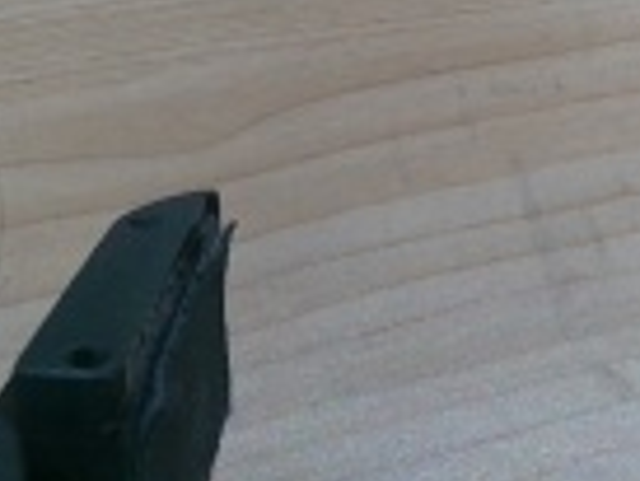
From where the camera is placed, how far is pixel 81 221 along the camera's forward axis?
0.524 feet

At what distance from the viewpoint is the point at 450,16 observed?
17.8cm

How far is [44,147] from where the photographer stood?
0.547 ft

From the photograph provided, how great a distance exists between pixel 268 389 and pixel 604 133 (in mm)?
69

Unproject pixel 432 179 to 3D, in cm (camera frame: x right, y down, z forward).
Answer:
(1.8, -1.0, 16.1)

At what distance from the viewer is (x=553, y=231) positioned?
0.16 metres

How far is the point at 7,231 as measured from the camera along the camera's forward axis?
15.9 cm

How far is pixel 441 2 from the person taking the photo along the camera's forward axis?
179mm

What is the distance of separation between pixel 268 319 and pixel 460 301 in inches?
1.12

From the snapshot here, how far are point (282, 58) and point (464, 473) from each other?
7.7 centimetres

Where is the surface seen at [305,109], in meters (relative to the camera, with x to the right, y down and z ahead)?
(-0.002, -0.022, 0.169)

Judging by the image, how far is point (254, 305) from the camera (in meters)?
0.15

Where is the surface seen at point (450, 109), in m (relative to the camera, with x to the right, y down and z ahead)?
(0.022, -0.022, 0.168)

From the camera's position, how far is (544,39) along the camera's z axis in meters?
0.17

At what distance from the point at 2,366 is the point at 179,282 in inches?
2.78

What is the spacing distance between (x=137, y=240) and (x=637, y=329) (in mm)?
85

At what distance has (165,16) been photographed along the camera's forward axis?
0.589 feet
